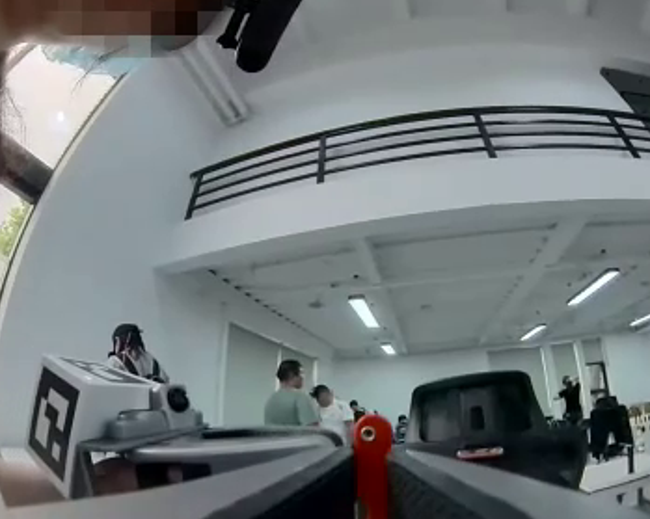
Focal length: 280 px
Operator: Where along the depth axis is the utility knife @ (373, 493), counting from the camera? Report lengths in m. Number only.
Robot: 0.08
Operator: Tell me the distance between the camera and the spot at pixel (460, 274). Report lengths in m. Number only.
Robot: 2.99
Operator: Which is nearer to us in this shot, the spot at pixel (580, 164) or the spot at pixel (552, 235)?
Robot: spot at pixel (580, 164)
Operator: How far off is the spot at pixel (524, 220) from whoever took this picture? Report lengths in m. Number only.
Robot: 2.21
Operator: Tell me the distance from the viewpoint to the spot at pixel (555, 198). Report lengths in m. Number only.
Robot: 1.63
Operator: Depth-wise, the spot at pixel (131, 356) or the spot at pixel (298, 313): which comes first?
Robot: spot at pixel (131, 356)
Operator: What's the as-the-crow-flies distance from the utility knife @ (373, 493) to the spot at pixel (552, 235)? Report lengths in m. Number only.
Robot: 3.02
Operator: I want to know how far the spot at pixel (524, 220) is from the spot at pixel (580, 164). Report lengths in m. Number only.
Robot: 0.71
